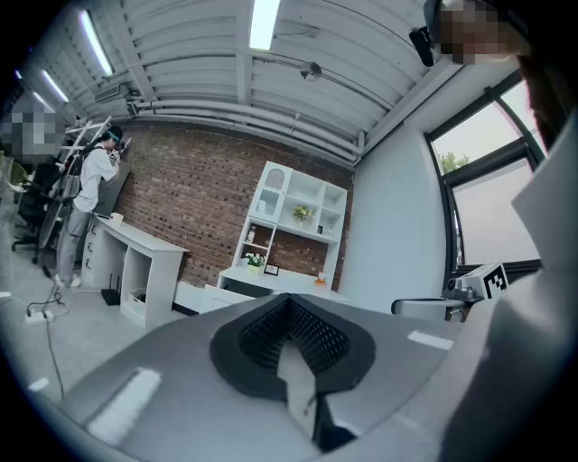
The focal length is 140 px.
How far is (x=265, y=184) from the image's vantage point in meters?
1.35

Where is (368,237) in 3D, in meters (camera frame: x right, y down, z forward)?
(0.969, 0.126, 1.492)

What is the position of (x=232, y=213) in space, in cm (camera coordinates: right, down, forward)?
(-65.8, -16.6, 154.7)

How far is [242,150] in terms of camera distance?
5.599 ft

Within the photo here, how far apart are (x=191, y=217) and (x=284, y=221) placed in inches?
43.93

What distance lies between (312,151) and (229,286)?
2.12m

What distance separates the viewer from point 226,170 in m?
1.61

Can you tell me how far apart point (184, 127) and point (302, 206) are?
7.406 feet

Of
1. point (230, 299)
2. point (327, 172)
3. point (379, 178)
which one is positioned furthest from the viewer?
point (327, 172)

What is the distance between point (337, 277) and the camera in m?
1.72

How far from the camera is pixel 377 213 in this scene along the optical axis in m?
1.45

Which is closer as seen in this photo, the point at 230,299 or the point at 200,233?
the point at 230,299

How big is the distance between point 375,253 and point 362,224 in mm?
457

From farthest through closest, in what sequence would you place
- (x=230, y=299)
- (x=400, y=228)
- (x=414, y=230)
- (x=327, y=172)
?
(x=327, y=172) > (x=400, y=228) > (x=414, y=230) > (x=230, y=299)

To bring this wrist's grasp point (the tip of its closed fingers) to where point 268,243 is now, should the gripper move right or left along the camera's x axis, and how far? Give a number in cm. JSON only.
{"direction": "left", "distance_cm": 23.2}

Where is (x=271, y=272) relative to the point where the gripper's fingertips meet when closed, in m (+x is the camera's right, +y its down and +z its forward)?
(-0.185, 0.424, 1.292)

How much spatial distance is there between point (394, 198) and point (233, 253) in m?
1.90

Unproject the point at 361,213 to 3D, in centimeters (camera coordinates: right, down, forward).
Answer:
(100.8, -19.1, 172.9)

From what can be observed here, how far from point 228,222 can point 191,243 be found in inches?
19.47

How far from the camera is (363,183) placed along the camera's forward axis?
1.82 m

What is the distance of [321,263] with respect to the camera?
1.67m

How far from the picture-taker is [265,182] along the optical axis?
1.35m

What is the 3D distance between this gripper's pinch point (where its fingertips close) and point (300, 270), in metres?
1.57

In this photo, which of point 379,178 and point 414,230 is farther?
point 379,178

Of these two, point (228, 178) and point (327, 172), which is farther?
point (327, 172)

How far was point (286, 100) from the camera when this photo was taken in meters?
1.48

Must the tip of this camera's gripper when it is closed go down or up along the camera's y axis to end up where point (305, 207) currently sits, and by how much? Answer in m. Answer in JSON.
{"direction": "up", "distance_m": 0.280}
